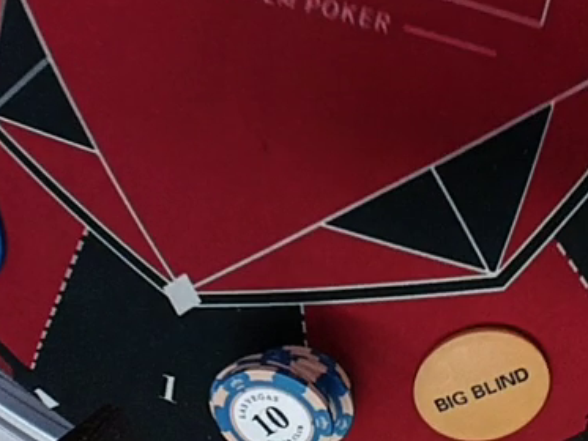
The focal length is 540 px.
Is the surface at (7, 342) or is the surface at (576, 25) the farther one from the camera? Of the two, the surface at (7, 342) and the surface at (576, 25), the farther is the surface at (7, 342).
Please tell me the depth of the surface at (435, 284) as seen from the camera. The range from the camera to the surface at (435, 284) is 17.2 cm.
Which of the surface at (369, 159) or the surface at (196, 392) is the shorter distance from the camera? Of the surface at (369, 159) and the surface at (196, 392), the lower depth value goes to the surface at (369, 159).
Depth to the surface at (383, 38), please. The surface at (383, 38) appears at a camera distance of 15.3 cm.
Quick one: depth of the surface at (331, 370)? From where the picture was taken, the surface at (331, 370) is about 17.8 cm away.
